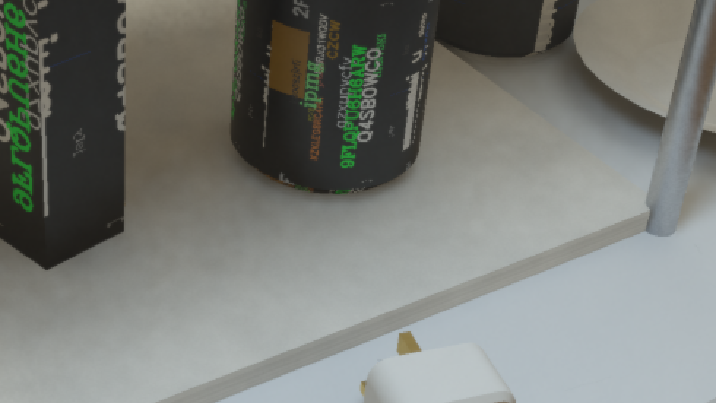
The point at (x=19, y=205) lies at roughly 54.3 centimetres from the camera.
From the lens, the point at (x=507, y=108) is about 67.8 centimetres away.
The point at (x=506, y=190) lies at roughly 62.2 centimetres from the camera.
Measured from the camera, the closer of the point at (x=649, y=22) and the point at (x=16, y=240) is the point at (x=16, y=240).
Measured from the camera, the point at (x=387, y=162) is 60.2 centimetres away.
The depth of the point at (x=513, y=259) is 58.2 centimetres.
